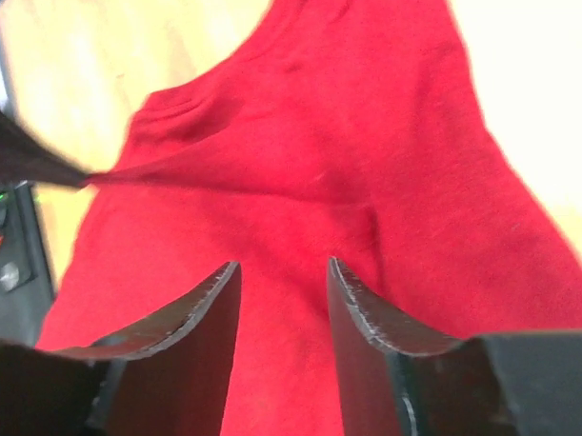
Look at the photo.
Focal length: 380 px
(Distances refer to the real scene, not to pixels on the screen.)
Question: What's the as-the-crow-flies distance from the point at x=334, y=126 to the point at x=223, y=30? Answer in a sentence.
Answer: From the point at x=334, y=126 to the point at x=223, y=30 it is 12.3 cm.

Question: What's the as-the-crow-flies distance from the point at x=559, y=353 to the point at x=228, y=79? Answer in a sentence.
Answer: From the point at x=559, y=353 to the point at x=228, y=79 it is 27.3 cm.

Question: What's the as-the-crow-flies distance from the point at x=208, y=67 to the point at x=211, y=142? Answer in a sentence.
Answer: From the point at x=208, y=67 to the point at x=211, y=142 it is 6.2 cm.

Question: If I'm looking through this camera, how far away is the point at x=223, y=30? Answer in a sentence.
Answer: From the look of it, the point at x=223, y=30 is 28.2 cm from the camera.

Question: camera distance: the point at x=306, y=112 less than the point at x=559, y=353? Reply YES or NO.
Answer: NO.

